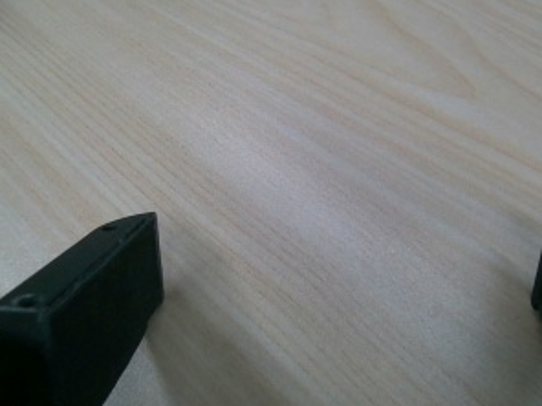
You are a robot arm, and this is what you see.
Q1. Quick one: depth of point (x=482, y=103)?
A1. ~12.1 cm

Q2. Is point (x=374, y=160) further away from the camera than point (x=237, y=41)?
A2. no

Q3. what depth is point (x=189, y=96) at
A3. ~13.1 cm

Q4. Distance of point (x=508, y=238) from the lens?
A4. ~10.1 cm

